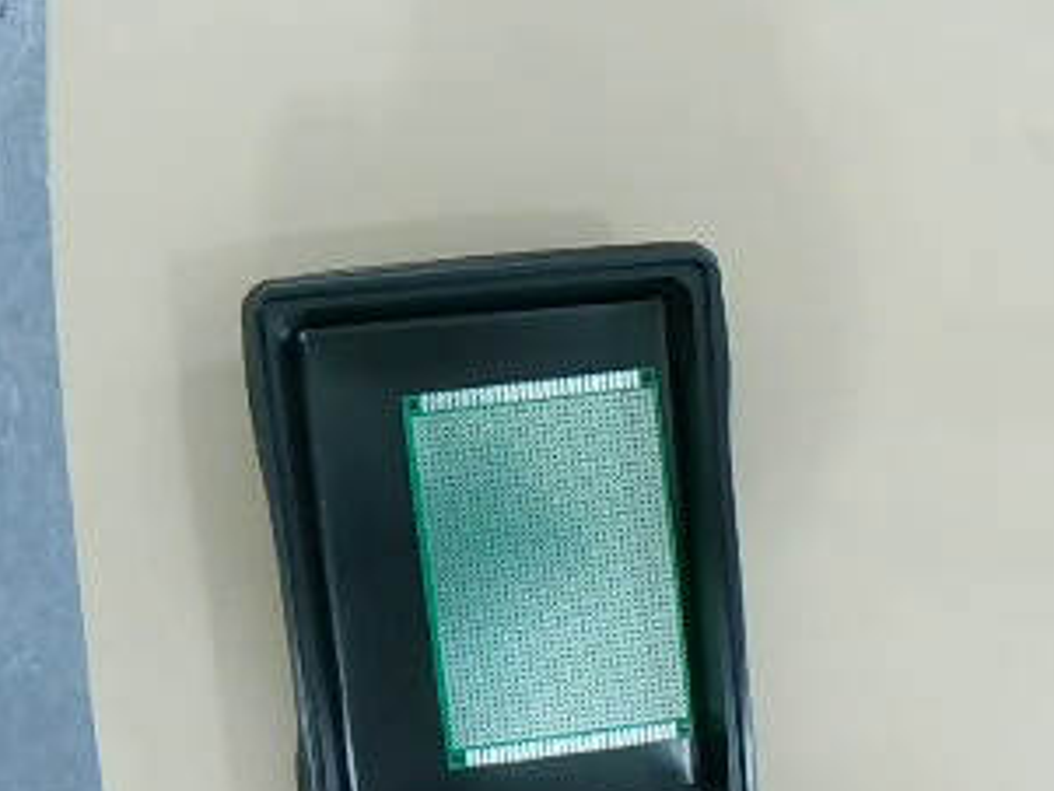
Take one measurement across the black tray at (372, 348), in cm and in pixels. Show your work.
Physical size ≈ 13.4 cm
Edge pixels: (284, 597), (737, 548)
Apparent size = √((737 − 284)² + (597 − 548)²) = 456 px
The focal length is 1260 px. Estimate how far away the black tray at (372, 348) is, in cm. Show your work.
Distance = focal length × physical size ÷ apparent size = 1260 × 13.4 ÷ 456 = 37.0 cm
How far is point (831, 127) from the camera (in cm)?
39.4
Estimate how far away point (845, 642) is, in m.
0.407
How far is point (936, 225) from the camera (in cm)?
39.9
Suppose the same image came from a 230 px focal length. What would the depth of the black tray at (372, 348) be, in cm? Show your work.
Distance = focal length × physical size ÷ apparent size = 230 × 13.4 ÷ 456 = 6.8 cm
